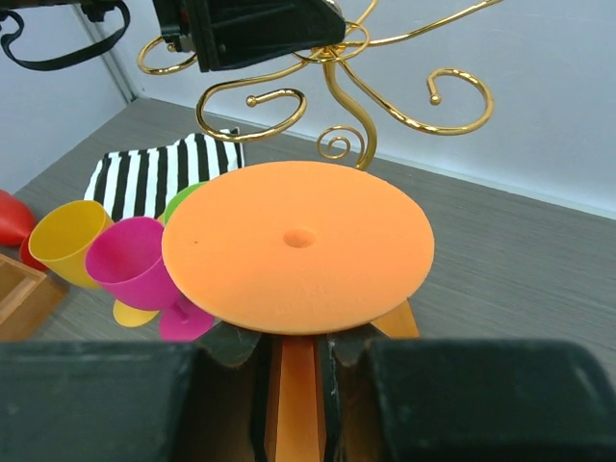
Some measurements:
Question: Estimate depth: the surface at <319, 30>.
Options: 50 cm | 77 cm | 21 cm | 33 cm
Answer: 21 cm

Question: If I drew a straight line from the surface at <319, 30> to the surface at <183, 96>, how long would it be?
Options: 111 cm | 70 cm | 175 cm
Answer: 70 cm

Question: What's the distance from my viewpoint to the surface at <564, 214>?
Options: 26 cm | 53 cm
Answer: 53 cm

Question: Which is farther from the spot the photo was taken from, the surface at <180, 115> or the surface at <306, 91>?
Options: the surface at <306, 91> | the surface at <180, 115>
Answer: the surface at <180, 115>

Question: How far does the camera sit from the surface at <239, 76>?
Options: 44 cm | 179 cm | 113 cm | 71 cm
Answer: 71 cm

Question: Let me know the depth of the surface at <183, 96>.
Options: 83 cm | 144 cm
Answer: 83 cm

